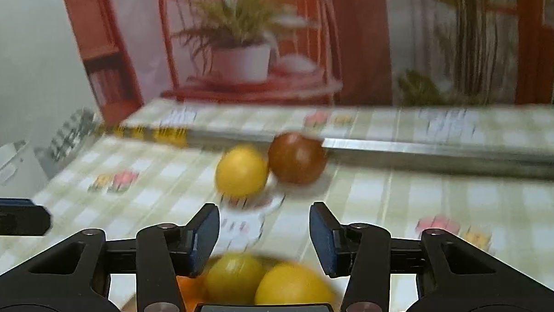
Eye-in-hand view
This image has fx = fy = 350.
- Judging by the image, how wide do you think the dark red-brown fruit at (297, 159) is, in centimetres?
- about 6.6cm
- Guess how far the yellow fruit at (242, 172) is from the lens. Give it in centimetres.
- about 37.4cm
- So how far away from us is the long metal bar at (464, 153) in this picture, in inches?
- about 13.4in
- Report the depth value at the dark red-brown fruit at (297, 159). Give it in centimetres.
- about 37.0cm
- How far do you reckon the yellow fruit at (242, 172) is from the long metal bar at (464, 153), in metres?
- about 0.252m
